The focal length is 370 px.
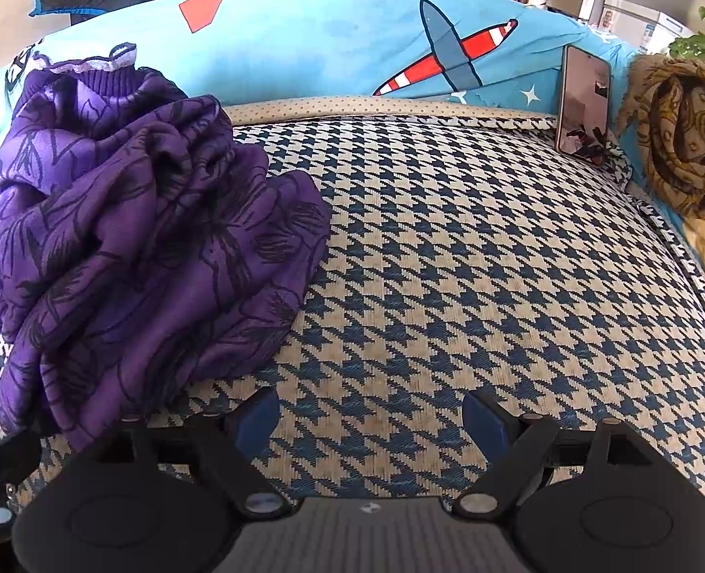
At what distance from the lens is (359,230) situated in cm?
27.0

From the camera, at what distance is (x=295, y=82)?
390 millimetres

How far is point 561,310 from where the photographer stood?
0.226 m

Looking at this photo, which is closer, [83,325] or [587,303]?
[83,325]

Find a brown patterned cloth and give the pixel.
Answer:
[691,130]

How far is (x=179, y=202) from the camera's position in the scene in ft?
0.572

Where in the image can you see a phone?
(583, 106)

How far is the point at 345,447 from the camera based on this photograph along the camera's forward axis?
0.174m

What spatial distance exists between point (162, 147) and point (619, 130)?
0.435m

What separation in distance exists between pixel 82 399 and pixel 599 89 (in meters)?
0.607

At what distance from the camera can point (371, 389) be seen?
0.195 metres

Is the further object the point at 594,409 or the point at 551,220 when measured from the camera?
the point at 551,220

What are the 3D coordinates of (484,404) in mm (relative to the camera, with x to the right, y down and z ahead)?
(42, 37, 106)

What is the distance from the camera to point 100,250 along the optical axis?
0.140 m

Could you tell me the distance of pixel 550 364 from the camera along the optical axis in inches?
7.89

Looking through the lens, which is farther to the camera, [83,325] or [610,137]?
[610,137]

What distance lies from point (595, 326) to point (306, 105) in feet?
1.221

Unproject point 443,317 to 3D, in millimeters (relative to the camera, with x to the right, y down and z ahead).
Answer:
(57, 19, 224)

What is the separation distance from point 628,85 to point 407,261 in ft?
1.318
